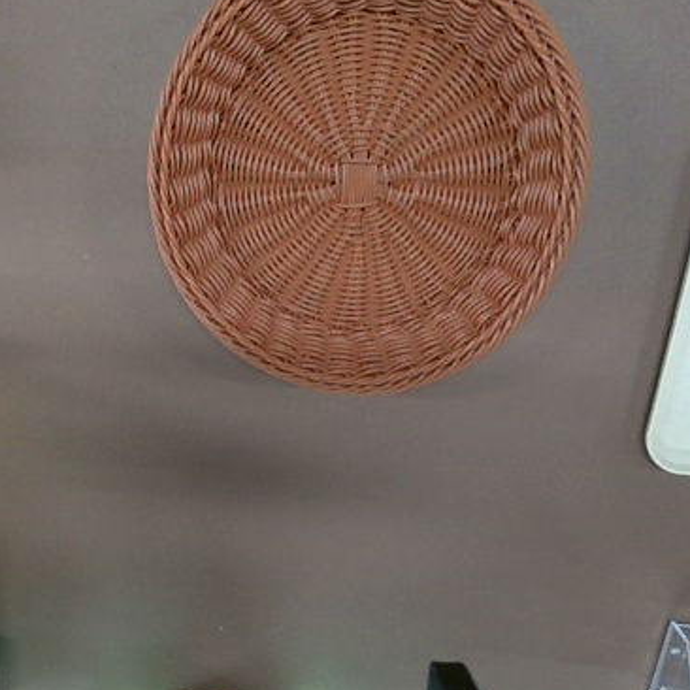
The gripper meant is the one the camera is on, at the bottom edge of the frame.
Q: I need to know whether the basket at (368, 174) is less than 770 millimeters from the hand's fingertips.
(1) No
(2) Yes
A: (2) Yes
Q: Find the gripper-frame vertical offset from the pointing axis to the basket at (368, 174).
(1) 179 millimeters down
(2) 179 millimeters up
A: (2) 179 millimeters up
